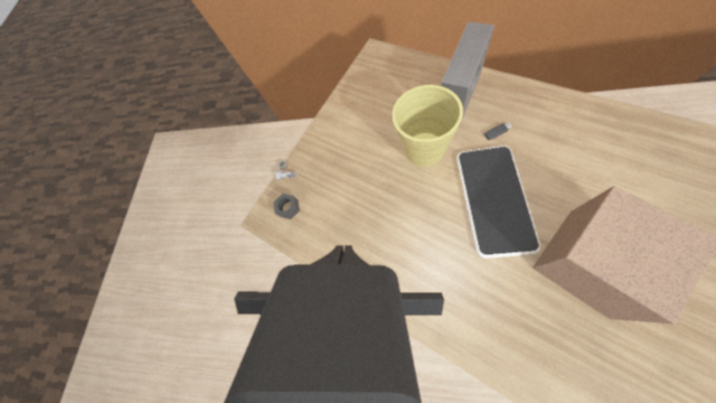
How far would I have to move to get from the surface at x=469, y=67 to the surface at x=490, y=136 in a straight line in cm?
Around 10 centimeters
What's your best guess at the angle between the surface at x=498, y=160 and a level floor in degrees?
Around 0 deg
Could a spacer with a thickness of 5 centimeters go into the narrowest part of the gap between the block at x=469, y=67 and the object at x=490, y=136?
No
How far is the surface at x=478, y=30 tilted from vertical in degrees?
Around 90 deg
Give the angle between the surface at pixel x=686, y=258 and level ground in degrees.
Around 0 deg
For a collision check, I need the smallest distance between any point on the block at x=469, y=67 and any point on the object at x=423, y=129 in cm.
Around 1 centimeter
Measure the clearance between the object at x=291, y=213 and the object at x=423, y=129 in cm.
Around 17 centimeters
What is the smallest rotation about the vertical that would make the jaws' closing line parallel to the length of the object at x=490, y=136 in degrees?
Around 26 deg
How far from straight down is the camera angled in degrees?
Around 23 deg
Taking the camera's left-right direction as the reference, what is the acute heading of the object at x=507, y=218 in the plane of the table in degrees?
Around 87 deg
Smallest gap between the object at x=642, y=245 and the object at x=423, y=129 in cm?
Around 15 centimeters
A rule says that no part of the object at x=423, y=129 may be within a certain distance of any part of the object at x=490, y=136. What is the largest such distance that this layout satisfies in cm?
Around 5 centimeters
